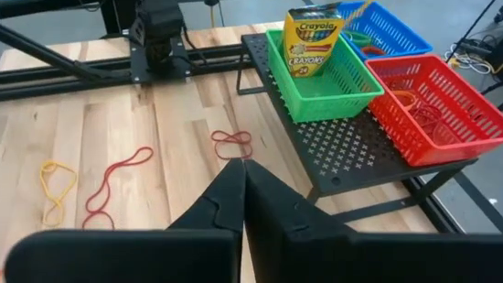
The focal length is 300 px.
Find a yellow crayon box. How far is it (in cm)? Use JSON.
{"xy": [313, 40], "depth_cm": 40.6}
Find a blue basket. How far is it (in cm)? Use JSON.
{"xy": [387, 27], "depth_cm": 48.4}
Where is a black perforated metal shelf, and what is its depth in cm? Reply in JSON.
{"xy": [358, 151], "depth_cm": 36.5}
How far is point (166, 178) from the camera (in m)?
0.487
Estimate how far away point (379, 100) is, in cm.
37.7
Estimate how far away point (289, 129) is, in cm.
38.7
